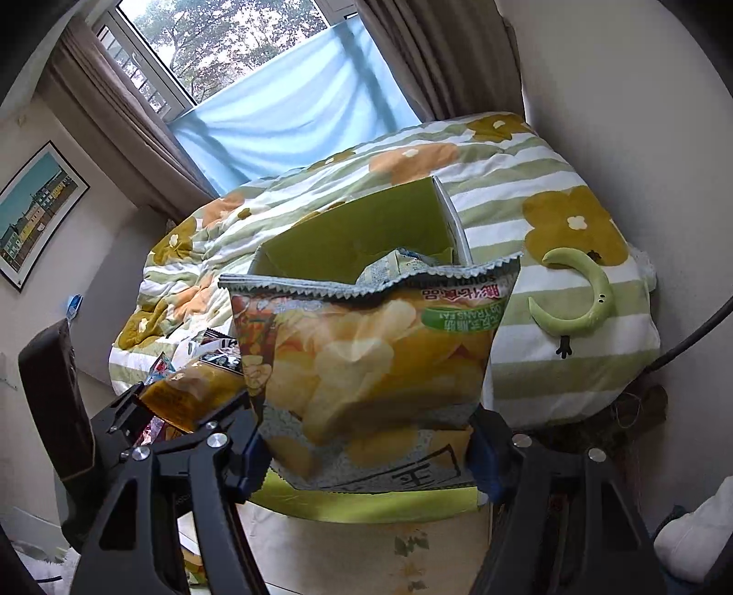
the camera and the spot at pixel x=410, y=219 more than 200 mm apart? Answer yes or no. yes
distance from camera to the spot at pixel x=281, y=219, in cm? 95.4 cm
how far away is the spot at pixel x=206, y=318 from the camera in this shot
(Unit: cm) 90.8 cm
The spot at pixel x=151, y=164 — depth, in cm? 103.6 cm
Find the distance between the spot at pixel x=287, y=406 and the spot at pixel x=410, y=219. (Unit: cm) 28.3 cm
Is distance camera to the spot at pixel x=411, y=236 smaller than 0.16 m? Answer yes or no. no
